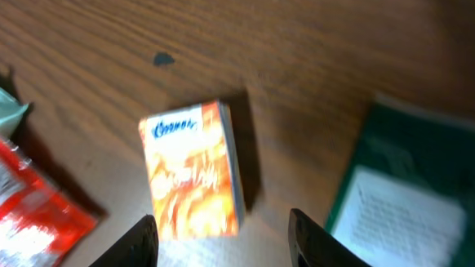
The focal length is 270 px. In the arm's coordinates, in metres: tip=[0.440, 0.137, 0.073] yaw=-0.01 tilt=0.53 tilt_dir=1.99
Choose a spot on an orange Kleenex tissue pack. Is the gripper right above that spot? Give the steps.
Orange Kleenex tissue pack: at (187, 135)
Going straight down, the gripper lands at: (239, 207)
Offset right in the picture ~ -0.028 m
Offset up in the picture ~ 0.039 m
Picture right, in the arm's axes = (cos(yaw), sin(yaw)) = (cos(-0.01), sin(-0.01)) = (1.000, -0.010)
Picture up, in the arm's axes = (-sin(yaw), cos(yaw)) = (0.010, 1.000)
Move = offset right * picture right + offset up * picture up = -0.028 * (1.000, -0.010) + 0.039 * (0.010, 1.000) = (-0.028, 0.039) m
New position = tip + move = (0.440, 0.137) + (-0.028, 0.039) = (0.412, 0.176) m
Length of the move = sqrt((-0.028)**2 + 0.039**2) = 0.048 m
Lined up (within 0.02 m)? 0.048 >= 0.02, so no
